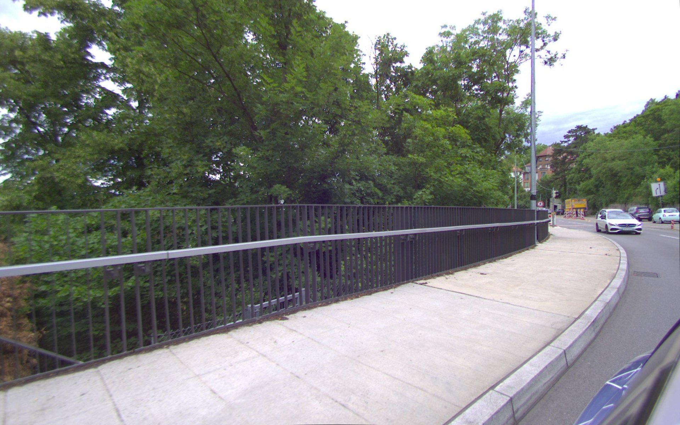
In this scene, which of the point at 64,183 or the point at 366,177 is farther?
the point at 64,183

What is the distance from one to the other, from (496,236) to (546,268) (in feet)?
5.38

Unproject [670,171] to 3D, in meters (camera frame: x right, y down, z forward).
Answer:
(43.19, -4.64, 45.32)

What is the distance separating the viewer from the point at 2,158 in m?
19.4

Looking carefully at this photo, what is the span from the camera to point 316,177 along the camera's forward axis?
7643 millimetres

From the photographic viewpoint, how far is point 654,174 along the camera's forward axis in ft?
160

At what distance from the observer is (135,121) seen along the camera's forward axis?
9.38 metres

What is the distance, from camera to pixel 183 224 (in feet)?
21.1

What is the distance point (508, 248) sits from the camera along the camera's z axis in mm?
9977

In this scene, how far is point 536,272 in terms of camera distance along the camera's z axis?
719 centimetres

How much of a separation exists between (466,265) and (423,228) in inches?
86.4

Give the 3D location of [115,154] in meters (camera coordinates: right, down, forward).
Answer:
(-8.60, -2.04, 13.77)

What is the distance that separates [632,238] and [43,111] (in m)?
28.5

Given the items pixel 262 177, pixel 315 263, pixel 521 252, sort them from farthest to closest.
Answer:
1. pixel 521 252
2. pixel 315 263
3. pixel 262 177

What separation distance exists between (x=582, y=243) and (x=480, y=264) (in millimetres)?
7916

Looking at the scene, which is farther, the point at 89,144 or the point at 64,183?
the point at 89,144

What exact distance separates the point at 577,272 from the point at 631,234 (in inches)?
735

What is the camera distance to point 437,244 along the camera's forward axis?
6.87 metres

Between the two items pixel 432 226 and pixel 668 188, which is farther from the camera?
pixel 668 188

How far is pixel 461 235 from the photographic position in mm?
7581

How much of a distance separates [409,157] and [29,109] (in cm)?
1585

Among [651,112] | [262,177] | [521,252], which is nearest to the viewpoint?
[262,177]

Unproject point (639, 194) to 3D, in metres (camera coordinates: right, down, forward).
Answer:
(45.05, -1.99, 52.16)
